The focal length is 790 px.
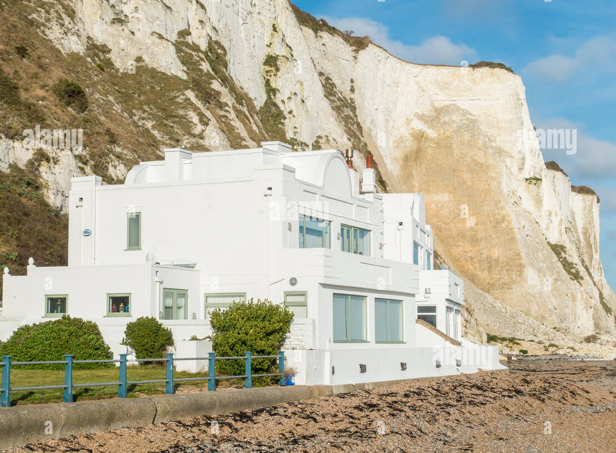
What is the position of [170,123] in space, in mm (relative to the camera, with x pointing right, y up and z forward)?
(-9638, 7226, 55096)

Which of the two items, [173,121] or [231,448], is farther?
[173,121]

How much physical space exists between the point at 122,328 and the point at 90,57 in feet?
119

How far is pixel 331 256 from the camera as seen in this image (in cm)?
2466

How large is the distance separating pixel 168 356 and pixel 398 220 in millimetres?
23045

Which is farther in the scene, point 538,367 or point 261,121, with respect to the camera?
point 261,121

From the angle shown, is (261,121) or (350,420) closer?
(350,420)

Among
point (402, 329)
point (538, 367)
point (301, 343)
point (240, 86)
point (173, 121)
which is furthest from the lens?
point (240, 86)

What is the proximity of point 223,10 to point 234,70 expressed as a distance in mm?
5433

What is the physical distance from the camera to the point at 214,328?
2285cm

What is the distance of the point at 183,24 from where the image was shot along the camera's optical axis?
63.9 m

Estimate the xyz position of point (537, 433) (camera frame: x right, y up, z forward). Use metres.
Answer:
(5.70, -5.14, 19.53)

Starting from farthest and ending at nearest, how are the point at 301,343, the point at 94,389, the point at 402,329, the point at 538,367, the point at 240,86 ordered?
the point at 240,86
the point at 538,367
the point at 402,329
the point at 301,343
the point at 94,389

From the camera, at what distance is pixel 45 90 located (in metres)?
48.5

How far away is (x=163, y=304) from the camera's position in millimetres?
26005

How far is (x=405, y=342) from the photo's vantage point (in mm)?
29188

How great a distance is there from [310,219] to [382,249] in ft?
22.9

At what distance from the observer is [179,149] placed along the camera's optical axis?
31.3 meters

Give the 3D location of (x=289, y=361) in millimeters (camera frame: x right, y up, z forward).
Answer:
(-526, -3758, 21865)

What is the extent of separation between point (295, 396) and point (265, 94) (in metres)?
54.6

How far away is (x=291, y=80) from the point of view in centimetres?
7419

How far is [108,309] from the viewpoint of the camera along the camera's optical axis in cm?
2593

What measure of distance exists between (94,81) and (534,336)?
45.2 m
